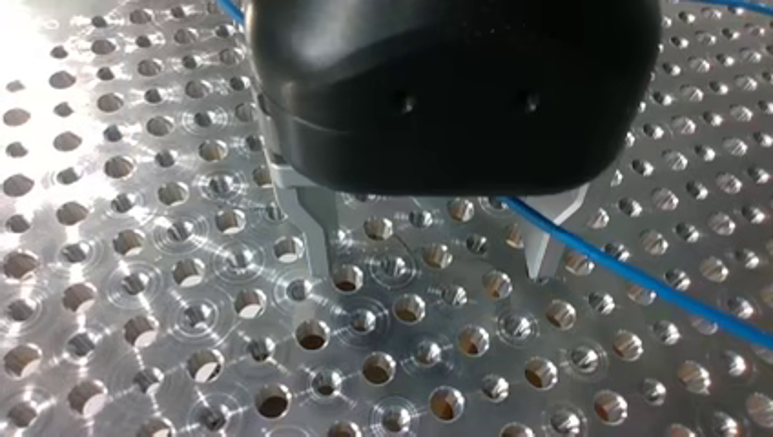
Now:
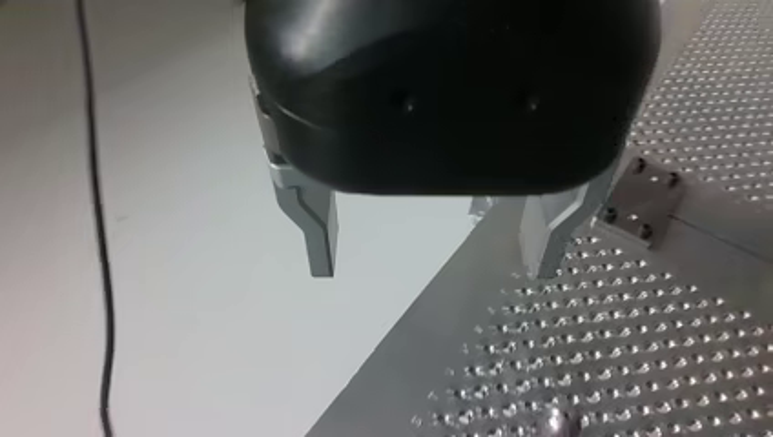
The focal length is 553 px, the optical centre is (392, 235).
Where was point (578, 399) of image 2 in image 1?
out of view
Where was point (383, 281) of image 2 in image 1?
out of view
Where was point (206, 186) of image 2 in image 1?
out of view
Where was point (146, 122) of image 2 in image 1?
out of view
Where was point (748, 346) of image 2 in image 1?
out of view
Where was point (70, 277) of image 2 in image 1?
out of view
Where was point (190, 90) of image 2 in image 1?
out of view
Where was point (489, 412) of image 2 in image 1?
out of view
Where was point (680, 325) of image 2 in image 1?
out of view
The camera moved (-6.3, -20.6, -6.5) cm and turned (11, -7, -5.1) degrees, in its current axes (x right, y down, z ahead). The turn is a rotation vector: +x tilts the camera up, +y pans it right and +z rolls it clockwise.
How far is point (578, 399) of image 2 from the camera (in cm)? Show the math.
Same point in image 1: out of view, so can't triangulate
Depth by eye ~ 35.5 cm
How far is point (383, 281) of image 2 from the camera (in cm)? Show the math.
Same point in image 1: out of view, so can't triangulate
Depth by eye ~ 41.4 cm
